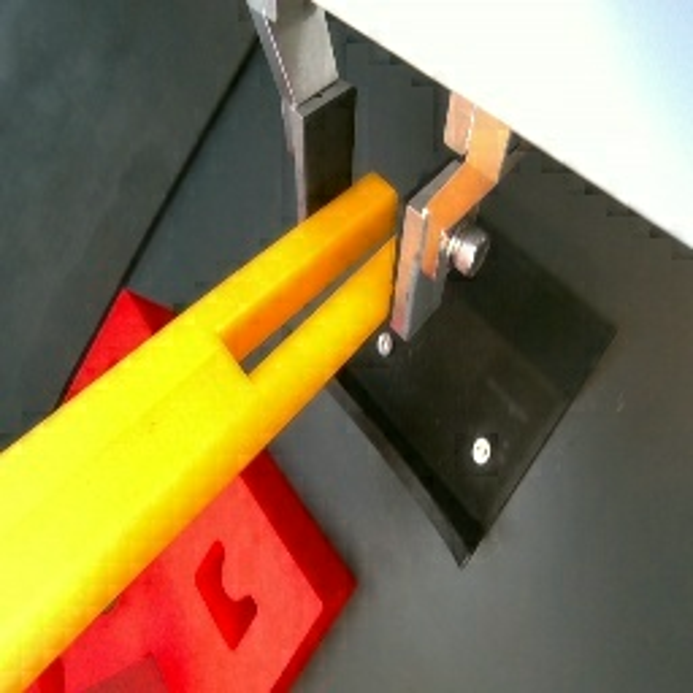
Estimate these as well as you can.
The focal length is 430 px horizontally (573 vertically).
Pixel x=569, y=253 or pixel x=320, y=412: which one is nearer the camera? Pixel x=569, y=253
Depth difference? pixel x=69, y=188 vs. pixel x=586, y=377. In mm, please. 143 mm
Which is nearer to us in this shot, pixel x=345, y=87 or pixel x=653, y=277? Pixel x=345, y=87
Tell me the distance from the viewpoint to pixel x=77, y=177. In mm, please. 356 mm
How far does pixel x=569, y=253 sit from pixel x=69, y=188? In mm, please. 384 mm
